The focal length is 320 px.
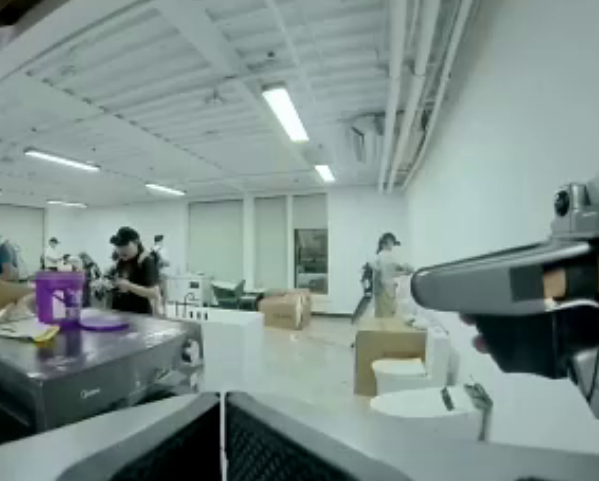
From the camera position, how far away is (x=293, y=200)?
5.240 metres

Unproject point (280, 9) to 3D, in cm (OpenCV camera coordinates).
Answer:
(-5.9, -147.7, 180.7)

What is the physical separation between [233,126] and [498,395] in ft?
11.705

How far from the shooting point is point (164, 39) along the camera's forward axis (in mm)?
1922

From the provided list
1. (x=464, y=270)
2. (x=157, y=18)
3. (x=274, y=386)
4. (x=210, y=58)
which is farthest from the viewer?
(x=274, y=386)

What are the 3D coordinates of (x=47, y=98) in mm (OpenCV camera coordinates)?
(-2339, -1411, 2295)

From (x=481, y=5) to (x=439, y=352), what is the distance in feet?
7.792

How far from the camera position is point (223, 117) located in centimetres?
341.3

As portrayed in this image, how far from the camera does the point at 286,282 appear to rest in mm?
5088

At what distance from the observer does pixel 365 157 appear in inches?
173.92

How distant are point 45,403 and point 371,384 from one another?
2926 mm

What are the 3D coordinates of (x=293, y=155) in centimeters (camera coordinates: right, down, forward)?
(-6.8, -120.2, 449.6)

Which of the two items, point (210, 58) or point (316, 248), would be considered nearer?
point (210, 58)

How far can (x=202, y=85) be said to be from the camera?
2448 mm

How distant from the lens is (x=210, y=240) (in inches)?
197.61

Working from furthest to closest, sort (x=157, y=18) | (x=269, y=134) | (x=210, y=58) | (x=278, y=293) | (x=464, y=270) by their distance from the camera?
1. (x=278, y=293)
2. (x=269, y=134)
3. (x=210, y=58)
4. (x=157, y=18)
5. (x=464, y=270)

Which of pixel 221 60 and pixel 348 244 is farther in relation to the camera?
pixel 348 244

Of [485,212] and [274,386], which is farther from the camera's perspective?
[274,386]

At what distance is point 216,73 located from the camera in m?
2.499

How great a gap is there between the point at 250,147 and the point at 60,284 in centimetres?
395.7

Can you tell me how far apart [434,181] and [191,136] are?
2.963 meters

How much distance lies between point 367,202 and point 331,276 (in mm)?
1310

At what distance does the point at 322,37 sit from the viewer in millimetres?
2145
